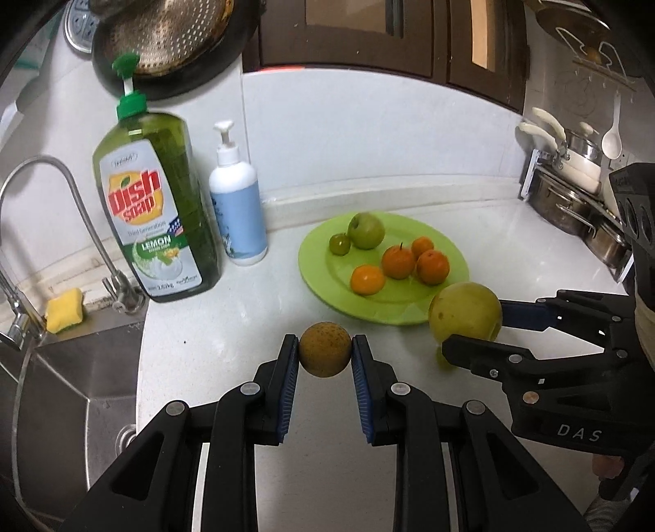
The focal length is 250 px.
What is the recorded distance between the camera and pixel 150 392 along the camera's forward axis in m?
0.189

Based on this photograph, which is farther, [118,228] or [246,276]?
[246,276]

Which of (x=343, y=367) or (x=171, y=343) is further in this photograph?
(x=171, y=343)

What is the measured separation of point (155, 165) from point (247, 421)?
0.226 m

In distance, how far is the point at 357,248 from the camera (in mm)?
348

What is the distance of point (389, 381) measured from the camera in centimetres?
8.5

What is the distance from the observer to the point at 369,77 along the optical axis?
28.6cm

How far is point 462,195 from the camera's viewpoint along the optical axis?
0.485 m

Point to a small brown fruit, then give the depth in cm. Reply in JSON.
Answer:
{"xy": [324, 354], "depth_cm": 10.7}

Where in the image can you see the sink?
(73, 388)

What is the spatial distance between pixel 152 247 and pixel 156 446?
233 mm

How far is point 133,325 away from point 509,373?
0.395 metres

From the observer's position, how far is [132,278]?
0.293 m

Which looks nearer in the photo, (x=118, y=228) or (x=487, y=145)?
(x=118, y=228)

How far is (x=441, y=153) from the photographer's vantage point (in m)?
0.416

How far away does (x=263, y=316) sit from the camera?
26.8cm

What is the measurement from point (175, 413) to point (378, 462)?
16.4 cm

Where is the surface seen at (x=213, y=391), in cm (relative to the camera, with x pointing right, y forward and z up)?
(-10.3, 19.9, -10.5)

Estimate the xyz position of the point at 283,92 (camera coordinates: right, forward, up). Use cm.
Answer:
(-5.6, 27.2, 25.4)

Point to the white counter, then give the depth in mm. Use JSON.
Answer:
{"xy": [229, 327], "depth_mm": 255}
